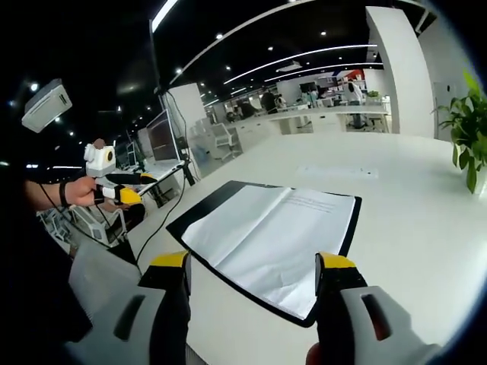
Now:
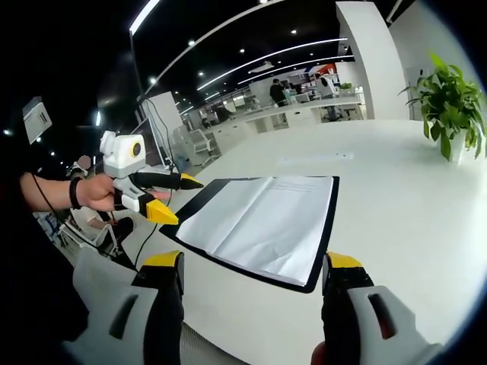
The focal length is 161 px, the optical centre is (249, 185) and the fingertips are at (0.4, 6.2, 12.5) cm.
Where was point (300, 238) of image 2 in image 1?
[310, 266]
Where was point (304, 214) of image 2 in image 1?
[320, 237]
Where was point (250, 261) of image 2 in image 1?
[253, 283]
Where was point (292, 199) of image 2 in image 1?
[309, 218]
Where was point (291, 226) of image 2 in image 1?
[303, 250]
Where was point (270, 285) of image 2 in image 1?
[271, 313]
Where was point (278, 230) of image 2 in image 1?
[288, 253]
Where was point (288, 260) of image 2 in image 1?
[292, 291]
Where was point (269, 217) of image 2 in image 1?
[281, 235]
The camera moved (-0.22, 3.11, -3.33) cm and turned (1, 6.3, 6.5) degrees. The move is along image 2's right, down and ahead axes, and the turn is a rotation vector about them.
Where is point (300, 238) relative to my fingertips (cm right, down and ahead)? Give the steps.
Same point in image 1: (310, 266)
Lens distortion: too large to triangulate
Estimated depth ~ 26.0 cm
Right of the camera ~ 8.8 cm
Down from the camera ~ 9.1 cm
From the fingertips = (right, down, depth) - fingertips = (8.8, 9.1, 26.0) - (0.4, 6.2, 12.5) = (8.4, 2.9, 13.5) cm
Between the fingers? no
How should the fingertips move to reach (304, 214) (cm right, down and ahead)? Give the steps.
Same point in image 1: (320, 237)
Lens distortion: too large to triangulate
Estimated depth ~ 31.2 cm
Right of the camera ~ 11.2 cm
Down from the camera ~ 5.9 cm
From the fingertips = (right, down, depth) - fingertips = (11.2, 5.9, 31.2) - (0.4, 6.2, 12.5) = (10.8, -0.3, 18.7) cm
Between the fingers? no
